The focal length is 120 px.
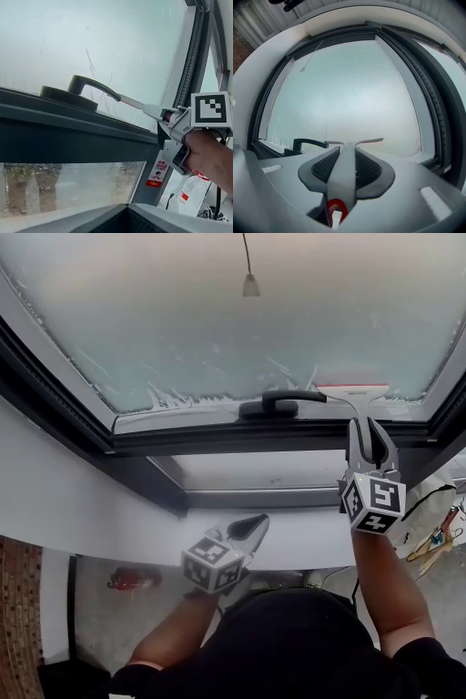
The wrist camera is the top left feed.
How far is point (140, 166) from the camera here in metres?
0.574

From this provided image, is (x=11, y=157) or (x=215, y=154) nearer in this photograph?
(x=11, y=157)

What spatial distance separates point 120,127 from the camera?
0.309 m

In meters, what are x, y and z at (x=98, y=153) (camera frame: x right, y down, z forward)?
(-0.041, 0.080, 0.263)

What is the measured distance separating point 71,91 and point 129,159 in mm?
242

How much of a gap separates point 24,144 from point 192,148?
29.0 cm

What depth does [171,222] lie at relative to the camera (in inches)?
2.09

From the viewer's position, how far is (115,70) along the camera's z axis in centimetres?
33.1

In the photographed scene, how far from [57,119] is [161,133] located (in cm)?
23.5

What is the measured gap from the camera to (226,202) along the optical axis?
175.9 cm

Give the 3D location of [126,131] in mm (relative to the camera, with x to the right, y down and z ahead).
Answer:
(27, 39, 314)

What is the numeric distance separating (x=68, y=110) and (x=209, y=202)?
3.108m

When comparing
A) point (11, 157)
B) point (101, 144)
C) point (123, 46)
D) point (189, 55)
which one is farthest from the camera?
point (189, 55)

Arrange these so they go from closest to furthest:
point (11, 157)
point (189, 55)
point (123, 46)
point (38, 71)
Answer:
point (11, 157)
point (38, 71)
point (123, 46)
point (189, 55)

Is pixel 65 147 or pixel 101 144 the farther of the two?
pixel 101 144

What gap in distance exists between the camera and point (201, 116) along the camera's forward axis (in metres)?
0.189

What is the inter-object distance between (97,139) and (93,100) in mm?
93

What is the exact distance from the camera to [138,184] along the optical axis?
552mm

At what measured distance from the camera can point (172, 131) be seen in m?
0.228

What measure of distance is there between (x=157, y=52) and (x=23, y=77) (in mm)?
438

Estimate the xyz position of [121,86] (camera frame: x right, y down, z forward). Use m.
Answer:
(0.013, -0.087, 0.356)

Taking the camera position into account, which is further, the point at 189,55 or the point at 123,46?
the point at 189,55

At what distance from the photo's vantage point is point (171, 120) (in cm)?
23.7
